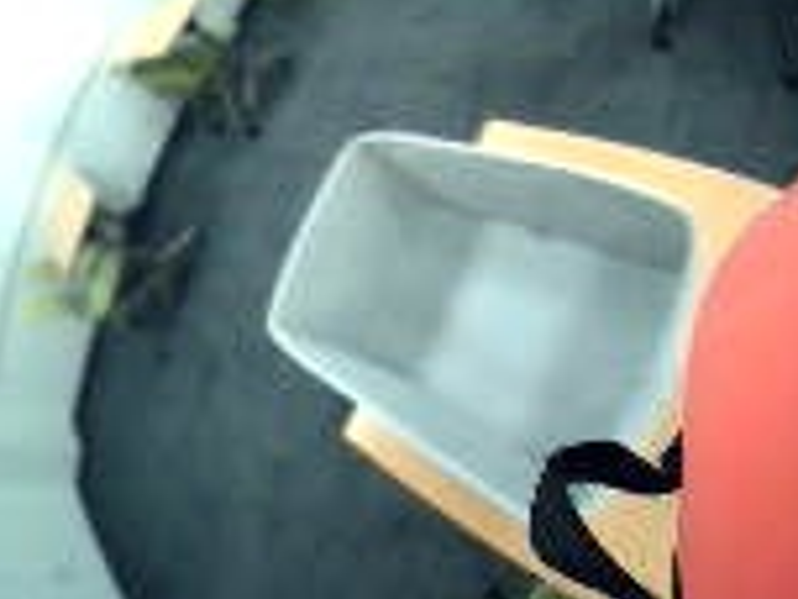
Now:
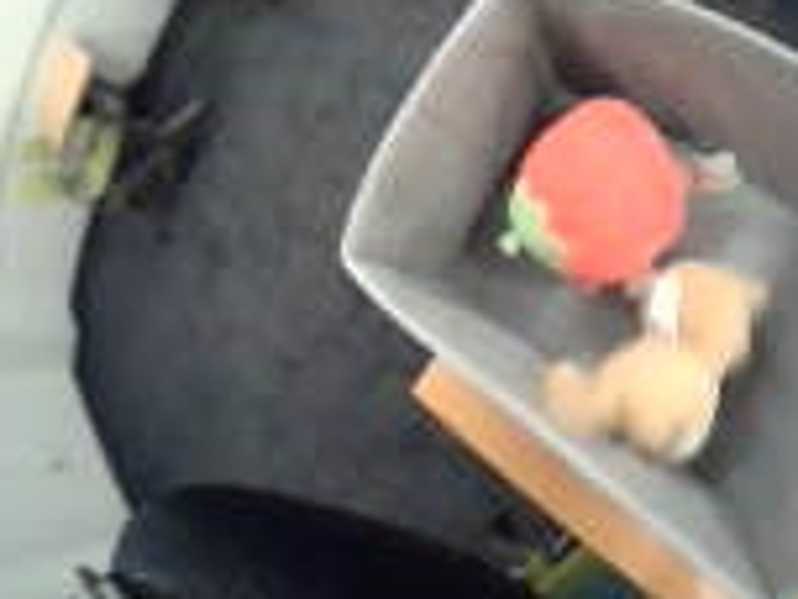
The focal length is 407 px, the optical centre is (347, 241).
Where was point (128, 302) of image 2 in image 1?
[128, 417]
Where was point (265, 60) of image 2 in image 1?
[248, 186]
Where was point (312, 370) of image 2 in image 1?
[306, 467]
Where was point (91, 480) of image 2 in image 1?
[95, 592]
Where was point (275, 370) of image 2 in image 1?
[272, 471]
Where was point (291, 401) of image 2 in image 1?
[289, 500]
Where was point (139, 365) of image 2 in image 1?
[139, 479]
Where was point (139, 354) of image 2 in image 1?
[139, 469]
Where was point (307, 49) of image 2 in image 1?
[283, 175]
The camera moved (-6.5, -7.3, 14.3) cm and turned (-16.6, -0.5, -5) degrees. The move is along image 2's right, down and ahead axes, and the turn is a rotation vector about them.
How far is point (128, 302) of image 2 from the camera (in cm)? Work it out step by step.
In image 1: (128, 417)
Lens distortion: too large to triangulate
Depth ≈ 232.5 cm
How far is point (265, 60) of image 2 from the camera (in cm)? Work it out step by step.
In image 1: (248, 186)
Lens distortion: too large to triangulate
Depth ≈ 175.8 cm
